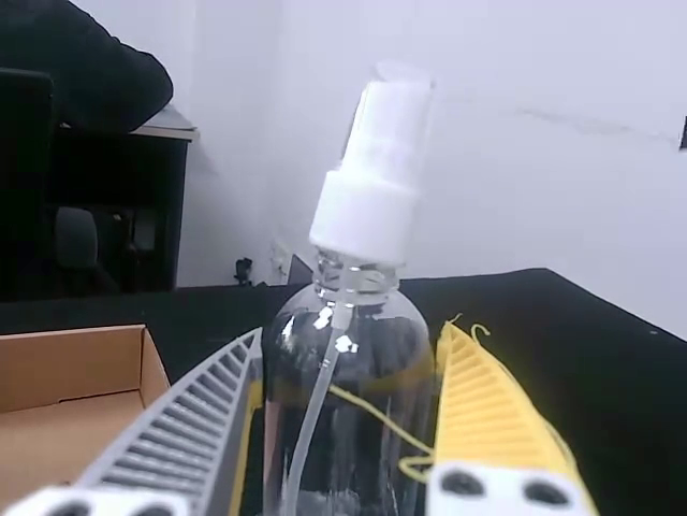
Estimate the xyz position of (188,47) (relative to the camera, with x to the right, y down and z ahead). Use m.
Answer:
(-0.442, -0.634, 1.521)

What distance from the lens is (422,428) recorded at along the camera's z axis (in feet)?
0.381

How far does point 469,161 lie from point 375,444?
0.827m

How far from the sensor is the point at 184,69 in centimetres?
154.1

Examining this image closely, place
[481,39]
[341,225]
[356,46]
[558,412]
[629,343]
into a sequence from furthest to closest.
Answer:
[356,46]
[481,39]
[629,343]
[558,412]
[341,225]

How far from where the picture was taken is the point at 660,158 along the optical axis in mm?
618

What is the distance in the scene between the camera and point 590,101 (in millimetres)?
685

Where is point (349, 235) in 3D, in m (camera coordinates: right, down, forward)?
(0.004, -0.004, 0.115)

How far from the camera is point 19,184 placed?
564 millimetres

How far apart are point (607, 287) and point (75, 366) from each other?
2.217 ft

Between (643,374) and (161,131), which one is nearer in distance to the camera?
(643,374)

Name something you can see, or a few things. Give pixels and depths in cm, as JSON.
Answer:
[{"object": "bottle", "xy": [344, 398], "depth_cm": 11.2}]

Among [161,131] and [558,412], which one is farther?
[161,131]

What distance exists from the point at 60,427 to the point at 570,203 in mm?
697

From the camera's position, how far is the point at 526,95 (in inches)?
30.34

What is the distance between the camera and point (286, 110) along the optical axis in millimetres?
1501

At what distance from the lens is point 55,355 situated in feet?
1.001

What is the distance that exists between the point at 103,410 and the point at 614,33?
735mm
